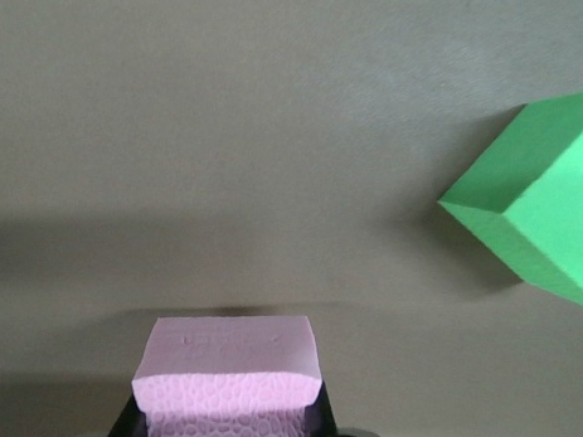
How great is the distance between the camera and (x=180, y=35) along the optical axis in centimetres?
21.5

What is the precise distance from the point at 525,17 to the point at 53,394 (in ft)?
0.934

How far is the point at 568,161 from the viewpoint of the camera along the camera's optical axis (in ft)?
0.573

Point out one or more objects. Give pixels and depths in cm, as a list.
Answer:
- pink block (226, 359): 13.8 cm

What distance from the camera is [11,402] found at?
0.228m

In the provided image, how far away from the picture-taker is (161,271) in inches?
8.93

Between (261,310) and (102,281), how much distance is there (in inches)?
3.01

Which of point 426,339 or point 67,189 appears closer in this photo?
point 67,189

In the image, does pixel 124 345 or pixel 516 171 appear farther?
pixel 124 345

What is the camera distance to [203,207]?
0.225 metres

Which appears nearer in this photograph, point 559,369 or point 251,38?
point 251,38

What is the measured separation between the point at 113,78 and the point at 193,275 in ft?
0.317

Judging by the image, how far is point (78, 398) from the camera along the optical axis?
23.0 centimetres

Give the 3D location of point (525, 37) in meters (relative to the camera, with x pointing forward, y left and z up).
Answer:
(0.228, -0.106, 0.082)

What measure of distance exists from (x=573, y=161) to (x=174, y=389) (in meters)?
0.153

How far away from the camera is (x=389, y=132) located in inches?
8.94

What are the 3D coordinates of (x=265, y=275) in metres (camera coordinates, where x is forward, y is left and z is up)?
(0.231, 0.013, -0.027)

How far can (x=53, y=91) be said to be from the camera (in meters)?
0.214
